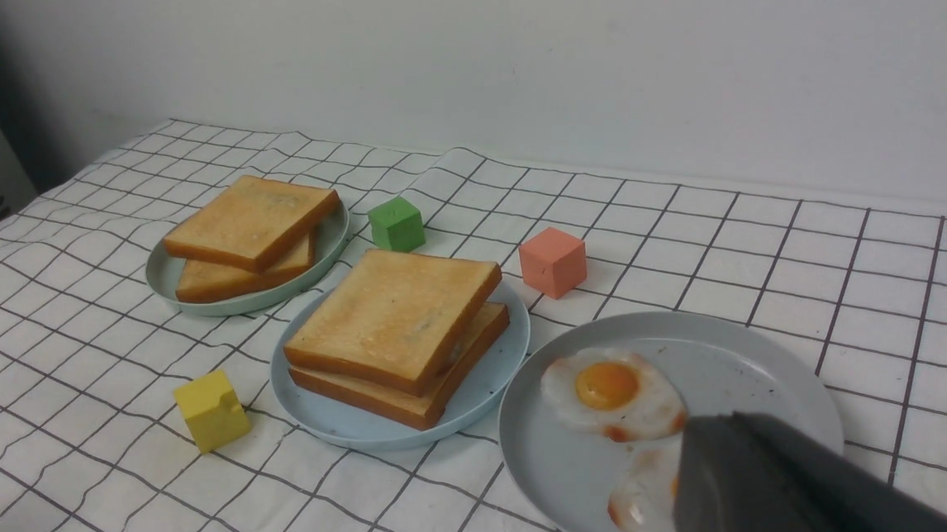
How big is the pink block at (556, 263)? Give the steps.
Actual size: about 5.5 cm
Opposite edges: (521, 246), (585, 278)
Apparent size = sqrt((585 - 521)^2 + (278 - 246)^2) = 72 px
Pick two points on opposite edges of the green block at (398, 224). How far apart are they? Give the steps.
Actual size: about 4.4 cm
Opposite edges: (372, 231), (421, 220)
Apparent size = sqrt((421 - 372)^2 + (231 - 220)^2) = 50 px
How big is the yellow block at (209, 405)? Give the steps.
Actual size: about 4.8 cm
Opposite edges: (197, 379), (227, 443)
Apparent size = sqrt((227 - 197)^2 + (443 - 379)^2) = 71 px
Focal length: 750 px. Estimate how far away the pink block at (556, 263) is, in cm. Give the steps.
Distance = focal length * actual size / apparent size = 750 * 5.5 / 72 = 57.3 cm
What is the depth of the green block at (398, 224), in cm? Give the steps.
Distance = focal length * actual size / apparent size = 750 * 4.4 / 50 = 66.0 cm
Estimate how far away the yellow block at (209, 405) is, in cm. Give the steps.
Distance = focal length * actual size / apparent size = 750 * 4.8 / 71 = 50.7 cm
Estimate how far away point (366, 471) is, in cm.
46.9
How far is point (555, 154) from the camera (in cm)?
72.0
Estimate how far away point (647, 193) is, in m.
0.654
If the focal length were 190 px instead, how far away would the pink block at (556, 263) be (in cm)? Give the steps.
Distance = focal length * actual size / apparent size = 190 * 5.5 / 72 = 14.5 cm
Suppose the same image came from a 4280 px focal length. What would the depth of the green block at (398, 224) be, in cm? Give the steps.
Distance = focal length * actual size / apparent size = 4280 * 4.4 / 50 = 376.6 cm
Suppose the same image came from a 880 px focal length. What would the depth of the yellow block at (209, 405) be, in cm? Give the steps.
Distance = focal length * actual size / apparent size = 880 * 4.8 / 71 = 59.5 cm
